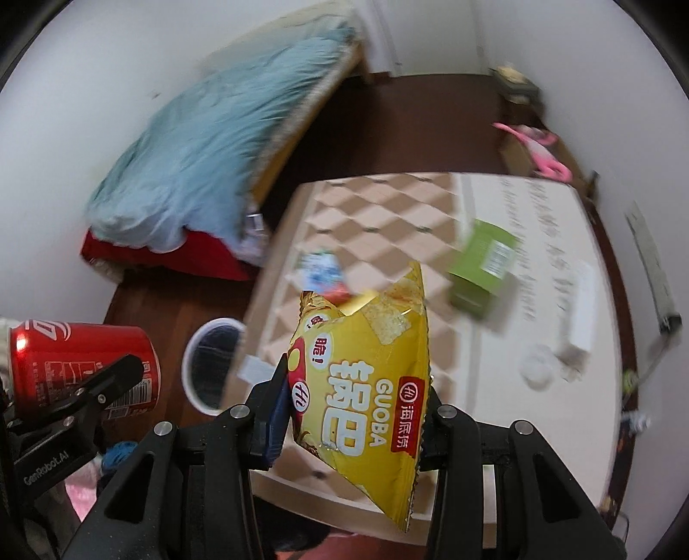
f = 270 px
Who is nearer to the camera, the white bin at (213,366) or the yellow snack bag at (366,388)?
the yellow snack bag
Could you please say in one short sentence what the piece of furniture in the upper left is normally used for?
It is normally used for sleeping.
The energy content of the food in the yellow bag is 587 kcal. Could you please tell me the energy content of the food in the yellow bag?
587 kcal
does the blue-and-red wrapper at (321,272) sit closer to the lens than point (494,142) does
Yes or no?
yes
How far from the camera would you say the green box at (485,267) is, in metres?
0.252 metres
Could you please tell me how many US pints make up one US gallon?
Eight pints
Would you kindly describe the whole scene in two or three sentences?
A black gripper holds a yellow snack bag above a table with a brown and cream pattern on part of its top. A green box, a white box and a colourful wrapper rest on the table, and a red can is at the left edge. Behind them is a bed with a light blue cover in a white-walled room with a dark reddish-brown floor.
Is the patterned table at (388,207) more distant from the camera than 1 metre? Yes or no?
no
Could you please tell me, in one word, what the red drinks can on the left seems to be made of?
Metal
